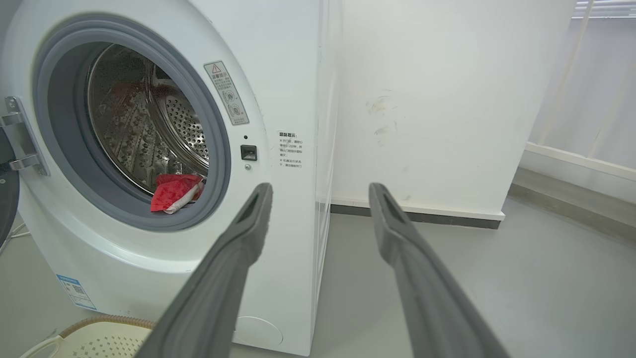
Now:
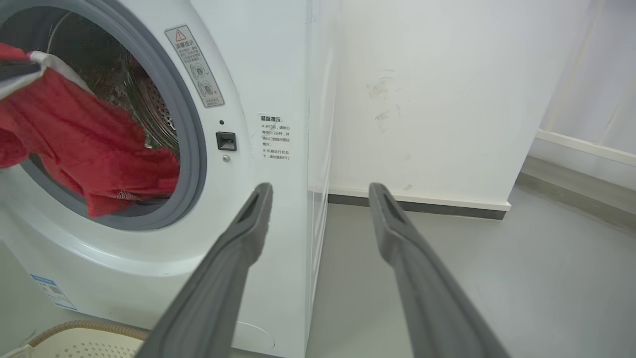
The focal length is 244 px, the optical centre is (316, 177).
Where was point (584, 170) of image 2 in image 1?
[577, 182]
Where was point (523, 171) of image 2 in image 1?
[517, 182]
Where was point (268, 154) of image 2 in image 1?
[284, 163]
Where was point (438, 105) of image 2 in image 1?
[432, 121]
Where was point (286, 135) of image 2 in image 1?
[299, 148]
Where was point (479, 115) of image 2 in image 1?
[471, 130]
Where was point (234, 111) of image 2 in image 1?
[257, 128]
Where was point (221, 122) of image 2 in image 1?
[245, 137]
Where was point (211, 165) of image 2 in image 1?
[234, 173]
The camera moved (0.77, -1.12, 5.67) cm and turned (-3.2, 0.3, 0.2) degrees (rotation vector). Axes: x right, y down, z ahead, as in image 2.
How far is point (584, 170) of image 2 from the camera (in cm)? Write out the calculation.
Same point in image 1: (577, 182)
Lens distortion: too large to triangulate
Depth ≈ 115.6 cm
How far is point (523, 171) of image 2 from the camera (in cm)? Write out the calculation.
Same point in image 1: (517, 182)
Lens distortion: too large to triangulate
Depth ≈ 116.3 cm
